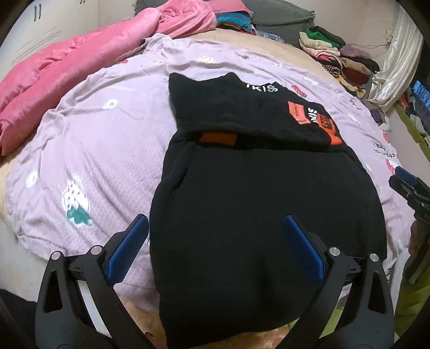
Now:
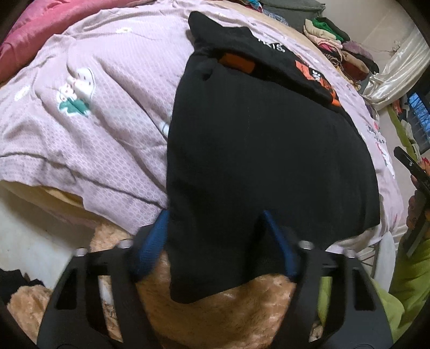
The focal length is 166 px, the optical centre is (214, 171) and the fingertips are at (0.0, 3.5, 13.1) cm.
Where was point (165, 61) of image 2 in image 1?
[146, 157]
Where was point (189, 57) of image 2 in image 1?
[168, 143]
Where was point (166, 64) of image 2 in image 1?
[145, 161]
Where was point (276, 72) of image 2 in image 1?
[261, 137]
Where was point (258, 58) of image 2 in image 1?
[240, 129]
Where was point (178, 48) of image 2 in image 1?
[159, 129]
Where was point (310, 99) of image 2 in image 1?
[303, 151]
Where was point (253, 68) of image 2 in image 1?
[235, 140]
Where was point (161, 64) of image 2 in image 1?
[141, 163]
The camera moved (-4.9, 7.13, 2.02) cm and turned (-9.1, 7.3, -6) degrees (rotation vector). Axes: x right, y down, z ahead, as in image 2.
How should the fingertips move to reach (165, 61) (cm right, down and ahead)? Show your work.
In image 1: (146, 157)
Lens distortion: too large to triangulate
Depth: about 15.6 cm
Right of the camera: about -5.7 cm
Down from the camera: about -12.7 cm
Offset = (right, down, depth) - fingertips = (-5.7, -12.7, 15.6) - (0.0, 3.5, 13.1) = (-5.7, -16.2, 2.5) cm
If I closed now, would that point be between the fingertips? no
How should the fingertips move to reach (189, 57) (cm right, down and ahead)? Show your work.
In image 1: (168, 143)
Lens distortion: too large to triangulate
Depth: about 18.2 cm
Right of the camera: about -3.4 cm
Down from the camera: about -15.3 cm
Offset = (right, down, depth) - fingertips = (-3.4, -15.3, 18.2) - (0.0, 3.5, 13.1) = (-3.4, -18.8, 5.1) cm
If I closed now, would that point be between the fingertips? no
